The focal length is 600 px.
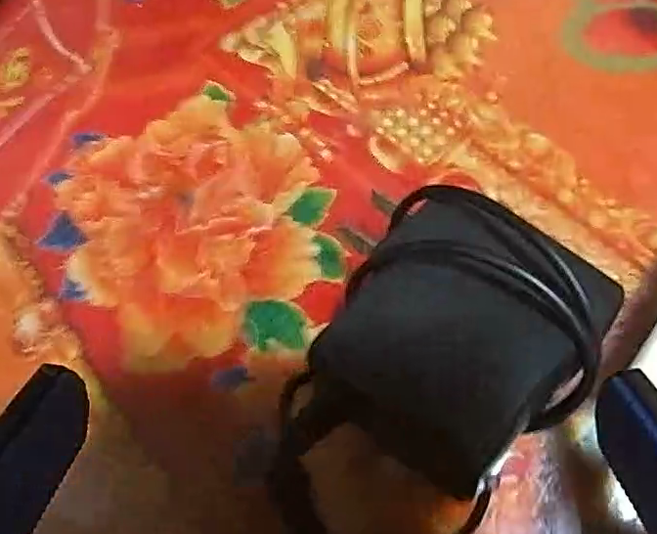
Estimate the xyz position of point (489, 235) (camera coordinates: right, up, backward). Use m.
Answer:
(0.033, 0.006, -0.120)

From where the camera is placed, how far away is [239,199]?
179mm

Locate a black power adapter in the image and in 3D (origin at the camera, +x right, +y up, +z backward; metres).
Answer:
(461, 338), at (0.025, -0.014, -0.110)

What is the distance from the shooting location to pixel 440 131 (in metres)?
0.174

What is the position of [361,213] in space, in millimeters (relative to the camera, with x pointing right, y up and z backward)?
(9, 15, -169)

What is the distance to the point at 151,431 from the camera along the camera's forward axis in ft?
0.510

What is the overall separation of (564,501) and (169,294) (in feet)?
0.393

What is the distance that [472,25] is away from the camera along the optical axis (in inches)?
7.43

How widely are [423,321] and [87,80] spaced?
176mm

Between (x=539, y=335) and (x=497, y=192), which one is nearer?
(x=539, y=335)

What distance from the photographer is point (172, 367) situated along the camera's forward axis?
16.2cm

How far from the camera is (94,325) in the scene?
0.565 feet

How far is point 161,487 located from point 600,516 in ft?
0.361

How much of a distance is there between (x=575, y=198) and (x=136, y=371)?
0.433 feet

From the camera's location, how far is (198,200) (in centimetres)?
18.2

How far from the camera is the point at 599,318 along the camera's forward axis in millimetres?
113

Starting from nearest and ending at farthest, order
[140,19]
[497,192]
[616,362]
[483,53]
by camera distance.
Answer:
[616,362] < [497,192] < [483,53] < [140,19]

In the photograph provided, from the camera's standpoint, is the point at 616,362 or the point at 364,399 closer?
the point at 364,399
